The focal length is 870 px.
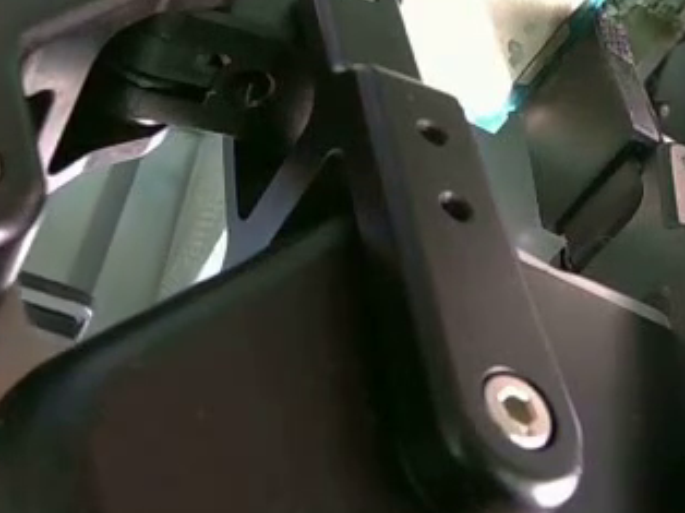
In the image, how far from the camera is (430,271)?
0.243 feet

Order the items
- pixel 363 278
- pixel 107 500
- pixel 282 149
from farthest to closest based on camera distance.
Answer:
1. pixel 282 149
2. pixel 363 278
3. pixel 107 500

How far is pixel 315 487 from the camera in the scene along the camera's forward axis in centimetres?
6.4

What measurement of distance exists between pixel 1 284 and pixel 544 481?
44mm

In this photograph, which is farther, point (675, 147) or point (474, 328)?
point (675, 147)

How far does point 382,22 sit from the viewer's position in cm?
10.7

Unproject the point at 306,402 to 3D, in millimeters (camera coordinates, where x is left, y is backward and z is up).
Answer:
(3, -69, -11)

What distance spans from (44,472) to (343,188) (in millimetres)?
44

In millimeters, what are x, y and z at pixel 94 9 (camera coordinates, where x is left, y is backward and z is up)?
(25, -89, 25)

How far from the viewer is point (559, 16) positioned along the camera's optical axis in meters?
0.148

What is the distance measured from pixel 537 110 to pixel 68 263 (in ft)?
0.668

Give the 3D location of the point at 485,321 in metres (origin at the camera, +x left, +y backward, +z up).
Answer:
(-0.012, -0.073, -0.005)

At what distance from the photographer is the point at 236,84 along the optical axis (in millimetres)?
113

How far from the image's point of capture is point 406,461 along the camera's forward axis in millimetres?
68

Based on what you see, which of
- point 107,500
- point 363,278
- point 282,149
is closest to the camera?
point 107,500

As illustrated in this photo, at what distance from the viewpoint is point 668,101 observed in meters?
0.272

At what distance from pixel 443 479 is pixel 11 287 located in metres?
0.039

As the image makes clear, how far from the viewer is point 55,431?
5.9 cm

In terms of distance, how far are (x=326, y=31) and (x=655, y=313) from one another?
0.165 feet

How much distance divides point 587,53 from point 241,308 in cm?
9.7

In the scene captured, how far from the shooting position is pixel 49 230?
1.029 ft
